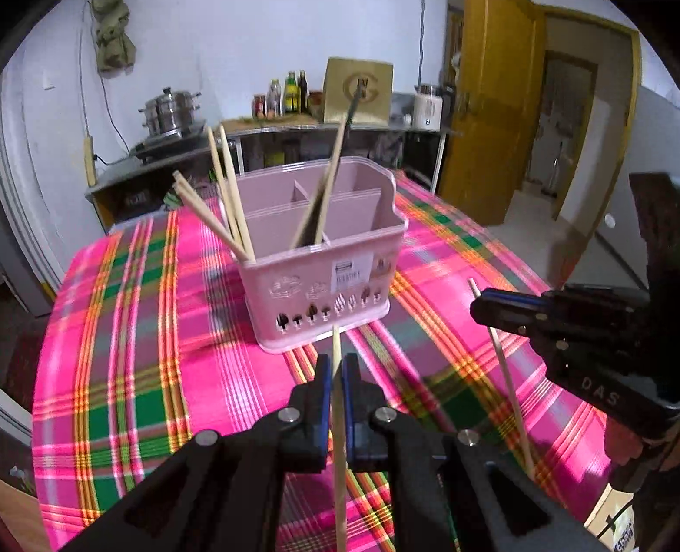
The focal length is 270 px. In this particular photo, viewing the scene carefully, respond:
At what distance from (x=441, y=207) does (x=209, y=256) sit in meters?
0.426

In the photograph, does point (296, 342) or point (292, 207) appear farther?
point (296, 342)

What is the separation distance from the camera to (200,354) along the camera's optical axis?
0.774 ft

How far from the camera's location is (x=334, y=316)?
0.848 feet

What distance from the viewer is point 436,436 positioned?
0.222 ft

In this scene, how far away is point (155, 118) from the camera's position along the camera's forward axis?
0.817 meters

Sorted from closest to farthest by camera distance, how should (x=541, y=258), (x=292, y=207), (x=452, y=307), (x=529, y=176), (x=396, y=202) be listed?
(x=292, y=207) → (x=452, y=307) → (x=396, y=202) → (x=541, y=258) → (x=529, y=176)

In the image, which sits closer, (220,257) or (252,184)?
(252,184)

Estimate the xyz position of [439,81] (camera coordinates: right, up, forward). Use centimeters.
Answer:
(67.0, 132.7, 136.5)

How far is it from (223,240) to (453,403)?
0.231 meters

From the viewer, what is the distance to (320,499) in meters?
0.148

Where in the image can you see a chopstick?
(339,451)

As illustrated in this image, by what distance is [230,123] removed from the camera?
1.016 metres

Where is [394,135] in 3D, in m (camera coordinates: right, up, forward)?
(0.328, 0.843, 1.420)

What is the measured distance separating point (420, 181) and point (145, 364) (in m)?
1.625

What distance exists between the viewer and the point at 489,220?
1868 millimetres

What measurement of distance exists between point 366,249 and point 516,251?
1968 millimetres

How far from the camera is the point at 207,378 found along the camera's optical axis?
217mm
